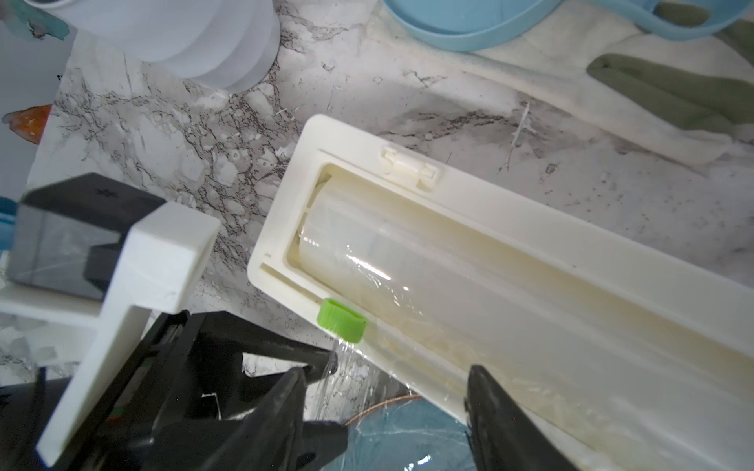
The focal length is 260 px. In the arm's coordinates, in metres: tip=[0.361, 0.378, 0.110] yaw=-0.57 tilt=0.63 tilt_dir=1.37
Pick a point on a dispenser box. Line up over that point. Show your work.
Dispenser box: pixel (510, 228)
Spot straight below the gripper: (414, 326)
Gap right in the picture: about 0.050 m
Gap up in the picture: about 0.055 m
Picture right, in the arm's axes = (cos(yaw), sin(yaw)) = (cos(-0.57), sin(-0.57)) = (0.842, -0.540)
Picture up, in the arm's axes = (-sin(yaw), cos(yaw)) = (0.540, 0.842)
Move = gap right * picture right + gap up * picture up = 0.050 * (0.842, -0.540) + 0.055 * (0.540, 0.842) = (0.072, 0.019) m
Goal = tip + move = (0.361, 0.378) + (0.072, 0.019) = (0.433, 0.397) m
Length of the move = sqrt(0.072^2 + 0.019^2) = 0.074 m
Lined up to begin with (within 0.02 m)? 0.074 >= 0.02, so no
